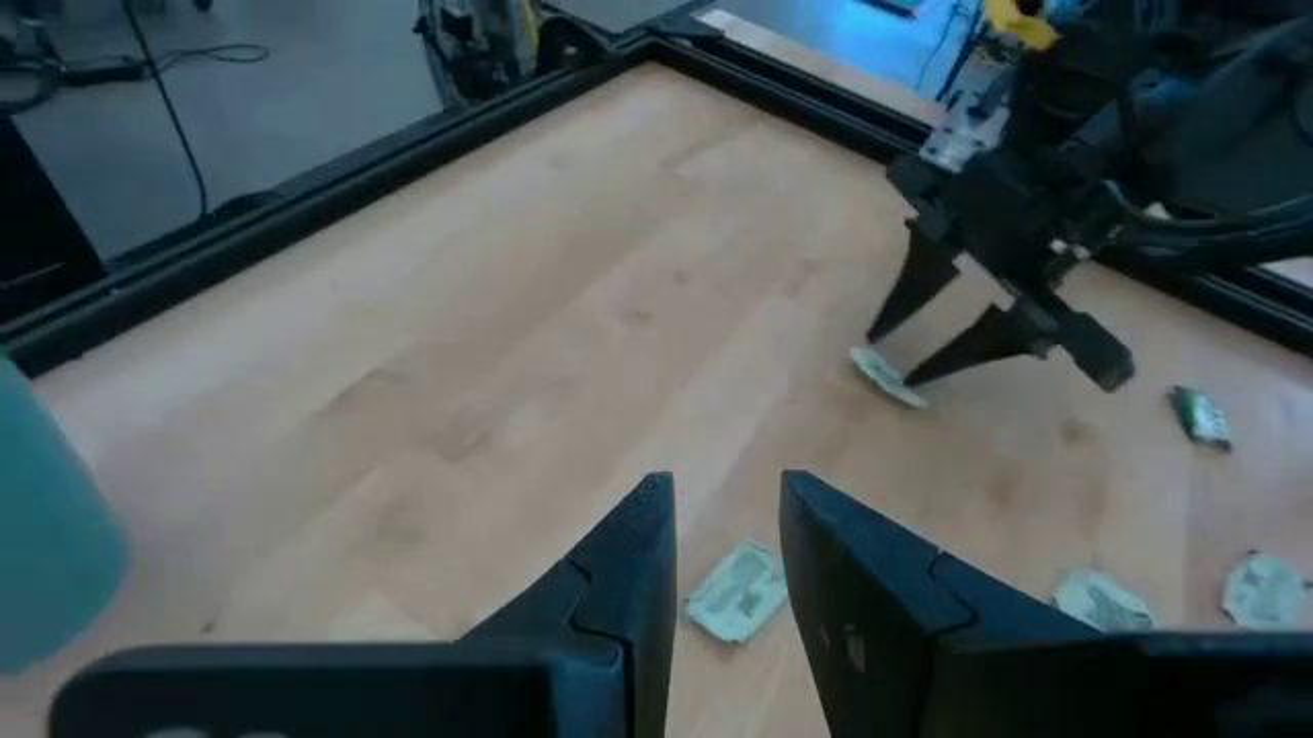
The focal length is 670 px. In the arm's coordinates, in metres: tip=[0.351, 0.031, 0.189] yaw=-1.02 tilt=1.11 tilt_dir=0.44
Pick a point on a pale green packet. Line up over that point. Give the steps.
Pale green packet: at (741, 595)
Spot straight below the gripper: below the picture
Error right in the picture ≈ 0.064 m
Error up in the picture ≈ 0.070 m
Picture right, in the arm's axes = (cos(yaw), sin(yaw)) = (cos(-1.02), sin(-1.02)) = (0.523, -0.852)
Picture up, in the arm's axes = (-sin(yaw), cos(yaw)) = (0.852, 0.523)
Move = error right × picture right + error up × picture up = 0.064 × (0.523, -0.852) + 0.070 × (0.852, 0.523) = (0.093, -0.018) m
Target = tip + move = (0.351, 0.031) + (0.093, -0.018) = (0.444, 0.013) m
Distance to move = √(0.093² + (-0.018)²) = 0.095 m
Lined up before the move (within 0.02 m)? 0.095 ≥ 0.02, so no
